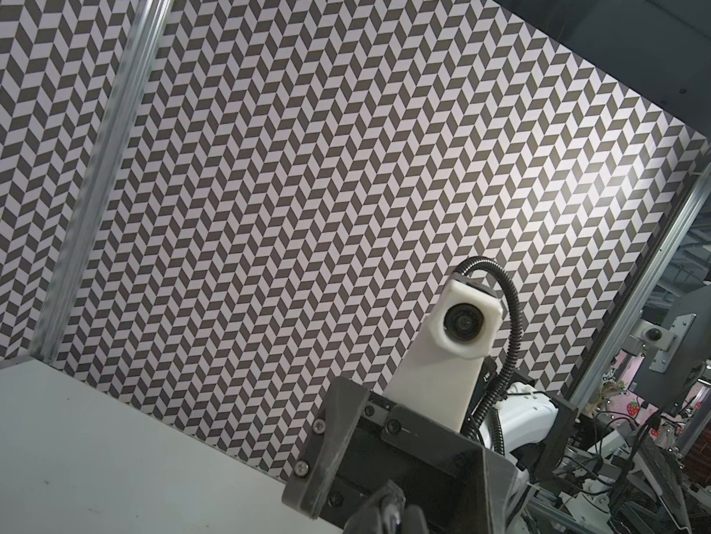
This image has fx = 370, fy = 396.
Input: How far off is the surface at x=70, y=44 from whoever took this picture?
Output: 25.0 inches
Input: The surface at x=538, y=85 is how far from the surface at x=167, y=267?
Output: 30.9 inches
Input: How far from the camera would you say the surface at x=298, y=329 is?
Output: 30.1 inches
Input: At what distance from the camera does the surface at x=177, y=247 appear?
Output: 30.3 inches
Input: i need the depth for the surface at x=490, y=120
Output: 28.0 inches
